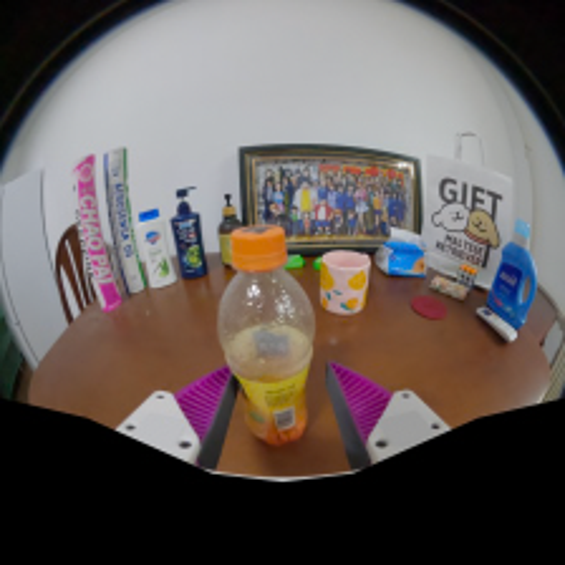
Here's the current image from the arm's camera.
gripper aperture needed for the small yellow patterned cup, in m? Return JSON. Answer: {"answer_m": 0.082}
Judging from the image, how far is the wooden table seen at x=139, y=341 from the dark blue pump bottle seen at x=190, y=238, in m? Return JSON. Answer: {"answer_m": 0.290}
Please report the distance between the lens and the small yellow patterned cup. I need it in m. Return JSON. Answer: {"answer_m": 0.368}
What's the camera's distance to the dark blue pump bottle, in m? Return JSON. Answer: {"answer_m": 0.520}
